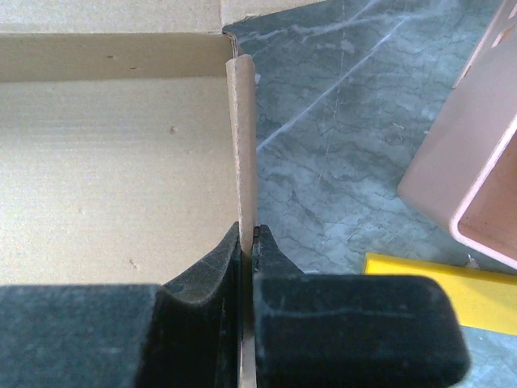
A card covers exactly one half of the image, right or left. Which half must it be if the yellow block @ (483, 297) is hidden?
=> right
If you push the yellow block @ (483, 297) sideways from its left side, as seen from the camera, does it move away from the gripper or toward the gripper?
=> away from the gripper
